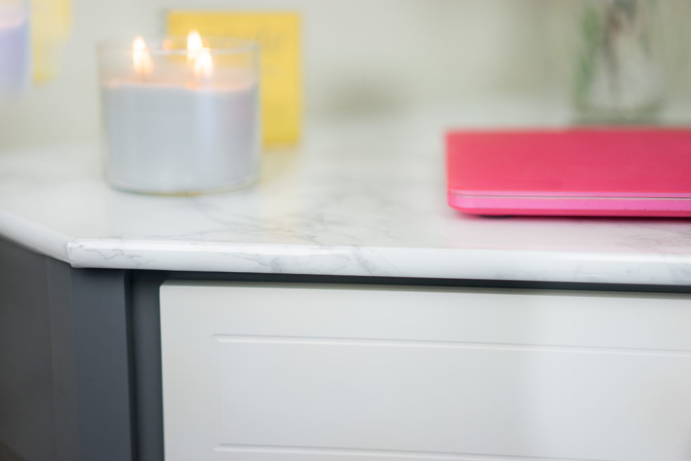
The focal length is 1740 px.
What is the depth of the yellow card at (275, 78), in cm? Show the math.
Edges: (165, 31), (301, 31)
Actual size ≈ 9.8 cm
Size in pixels = 301 − 165 = 136 px
Distance = focal length × actual size ÷ size in pixels = 1740 × 9.8 ÷ 136 = 125.4 cm
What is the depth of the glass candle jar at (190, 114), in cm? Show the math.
Edges: (100, 114), (260, 114)
Actual size ≈ 9.8 cm
Size in pixels = 260 − 100 = 160 px
Distance = focal length × actual size ÷ size in pixels = 1740 × 9.8 ÷ 160 = 106.6 cm
